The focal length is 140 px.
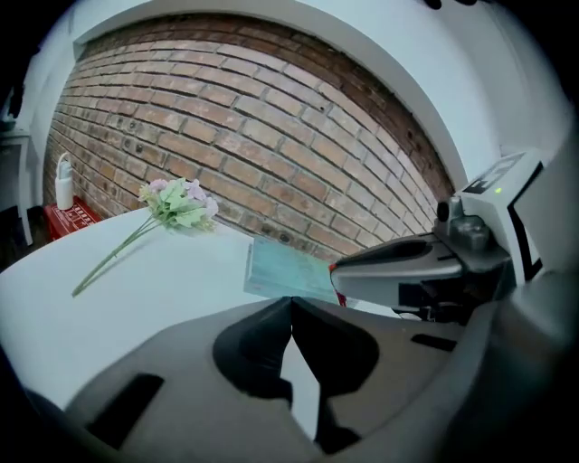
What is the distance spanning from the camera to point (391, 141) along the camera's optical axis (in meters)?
0.372

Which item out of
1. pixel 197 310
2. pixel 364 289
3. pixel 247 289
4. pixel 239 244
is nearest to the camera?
pixel 364 289

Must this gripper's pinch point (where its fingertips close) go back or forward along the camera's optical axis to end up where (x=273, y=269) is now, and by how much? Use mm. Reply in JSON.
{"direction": "forward", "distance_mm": 121}

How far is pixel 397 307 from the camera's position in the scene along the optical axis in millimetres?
74

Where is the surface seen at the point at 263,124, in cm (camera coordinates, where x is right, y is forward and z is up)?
(-7.0, 31.1, 28.9)

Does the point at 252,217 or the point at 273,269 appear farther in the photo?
the point at 252,217

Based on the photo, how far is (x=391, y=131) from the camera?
360 mm

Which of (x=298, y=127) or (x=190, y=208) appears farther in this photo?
(x=298, y=127)

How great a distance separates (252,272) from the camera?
0.194m

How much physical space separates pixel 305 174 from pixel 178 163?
1.209 feet

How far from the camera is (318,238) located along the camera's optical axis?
0.440m

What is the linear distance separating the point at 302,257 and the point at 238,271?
0.577ft

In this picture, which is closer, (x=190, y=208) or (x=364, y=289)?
(x=364, y=289)

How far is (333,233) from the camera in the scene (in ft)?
1.454

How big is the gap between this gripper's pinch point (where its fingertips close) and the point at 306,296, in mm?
127

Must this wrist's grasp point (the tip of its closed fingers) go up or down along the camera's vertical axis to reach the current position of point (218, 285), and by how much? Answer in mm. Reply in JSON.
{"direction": "down", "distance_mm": 27}

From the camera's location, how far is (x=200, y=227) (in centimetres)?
28.1

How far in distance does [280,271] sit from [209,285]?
0.116 meters

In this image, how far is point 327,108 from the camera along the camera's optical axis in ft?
1.041

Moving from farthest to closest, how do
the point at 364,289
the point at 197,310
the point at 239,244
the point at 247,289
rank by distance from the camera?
the point at 239,244 > the point at 247,289 > the point at 197,310 > the point at 364,289

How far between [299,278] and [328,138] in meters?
0.387

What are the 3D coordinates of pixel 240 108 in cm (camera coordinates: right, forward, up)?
(-13.5, 28.5, 33.6)

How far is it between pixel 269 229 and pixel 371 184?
1.226 ft

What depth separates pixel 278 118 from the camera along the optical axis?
312 millimetres

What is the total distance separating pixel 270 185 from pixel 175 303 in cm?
33.3

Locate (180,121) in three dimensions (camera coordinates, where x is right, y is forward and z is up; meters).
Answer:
(-0.312, 0.263, 0.313)

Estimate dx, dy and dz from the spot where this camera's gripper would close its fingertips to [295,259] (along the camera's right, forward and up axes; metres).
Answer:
(0.006, 0.208, -0.014)
